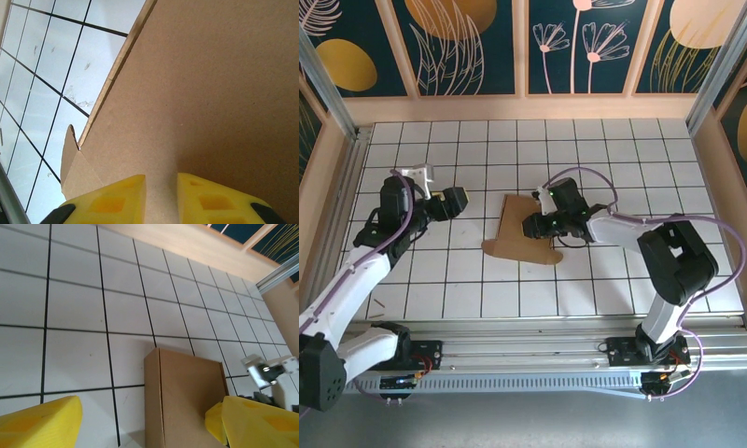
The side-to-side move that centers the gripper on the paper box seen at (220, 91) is 26 millimeters to the right.
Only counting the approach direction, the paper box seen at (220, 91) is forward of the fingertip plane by 14 millimeters.
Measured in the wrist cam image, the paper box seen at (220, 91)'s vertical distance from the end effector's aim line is 42 millimeters up.
